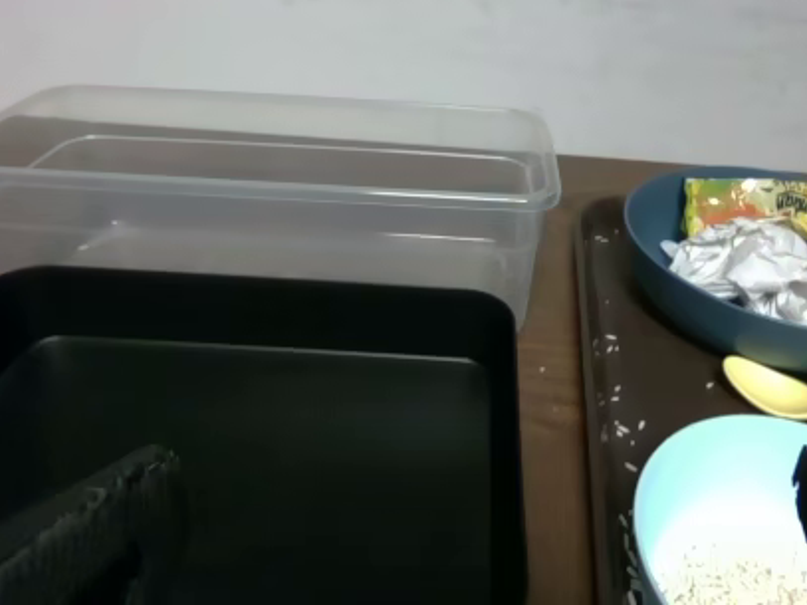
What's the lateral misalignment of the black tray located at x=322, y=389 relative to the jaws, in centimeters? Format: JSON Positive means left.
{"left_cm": 8.4}
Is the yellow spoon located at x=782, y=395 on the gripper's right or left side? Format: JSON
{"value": "right"}
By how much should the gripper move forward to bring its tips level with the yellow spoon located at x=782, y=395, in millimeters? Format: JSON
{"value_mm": 195}
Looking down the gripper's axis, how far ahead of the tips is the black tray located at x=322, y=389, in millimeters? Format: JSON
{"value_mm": 192}
